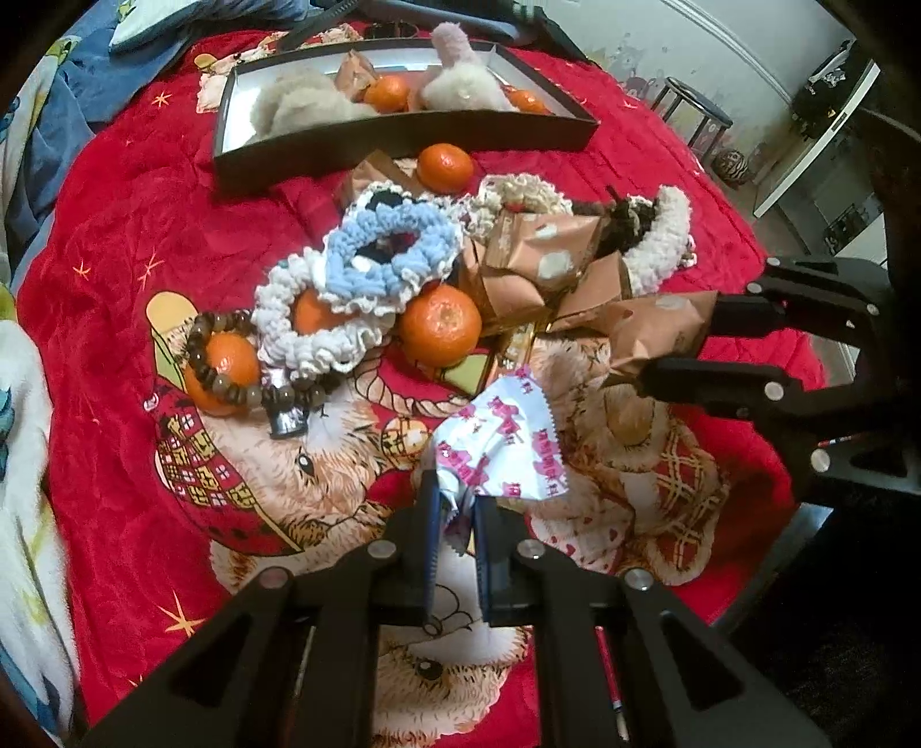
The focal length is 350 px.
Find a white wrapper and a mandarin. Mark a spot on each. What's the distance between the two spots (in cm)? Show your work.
White wrapper: pixel (497, 447), depth ≈ 12.3 cm
Mandarin: pixel (439, 325), depth ≈ 14.8 cm
Gap in the image plane ≈ 5.2 cm
Depth gap = 14.8 - 12.3 = 2.5 cm
Distance = √(gap in the image plane² + depth gap²) = √(5.2² + 2.5²) = 5.8 cm
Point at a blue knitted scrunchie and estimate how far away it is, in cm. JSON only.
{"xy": [395, 281], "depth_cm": 12.5}
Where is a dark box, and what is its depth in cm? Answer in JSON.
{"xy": [247, 167], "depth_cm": 16.6}
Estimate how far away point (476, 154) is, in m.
0.24
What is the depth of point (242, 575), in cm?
12.0
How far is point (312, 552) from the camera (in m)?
0.13
